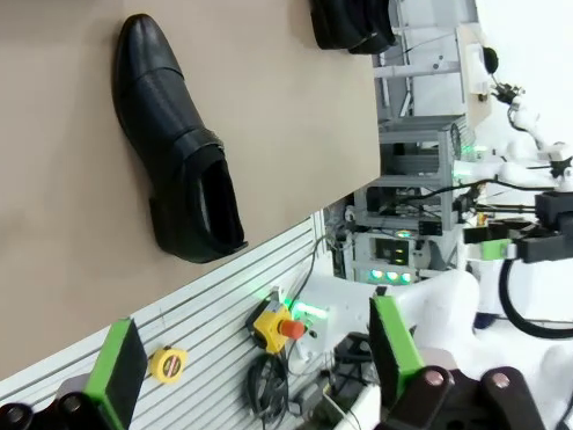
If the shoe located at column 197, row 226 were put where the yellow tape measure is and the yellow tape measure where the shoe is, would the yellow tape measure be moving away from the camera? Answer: No
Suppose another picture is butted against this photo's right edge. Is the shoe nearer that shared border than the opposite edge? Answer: No
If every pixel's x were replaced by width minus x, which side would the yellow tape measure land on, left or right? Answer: Right
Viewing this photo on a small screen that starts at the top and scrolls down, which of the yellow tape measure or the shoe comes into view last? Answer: The yellow tape measure
